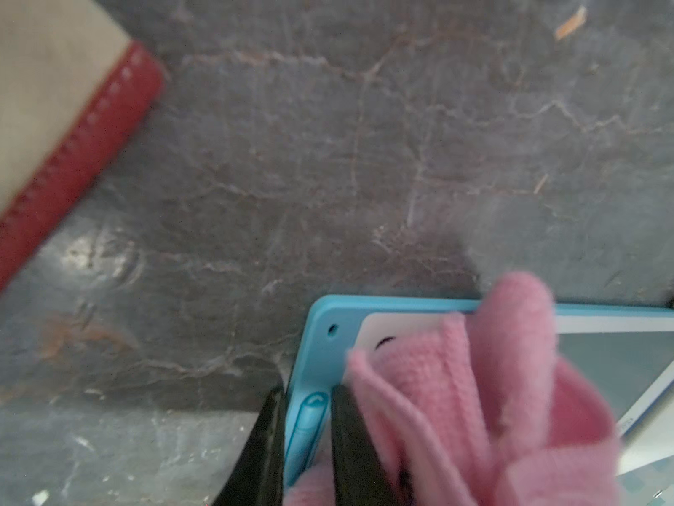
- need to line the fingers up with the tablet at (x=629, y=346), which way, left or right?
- right
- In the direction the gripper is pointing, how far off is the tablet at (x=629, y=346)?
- 1.9 inches
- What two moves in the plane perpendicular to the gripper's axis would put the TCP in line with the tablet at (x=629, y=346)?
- right by 6.8 inches; down by 1.0 inches
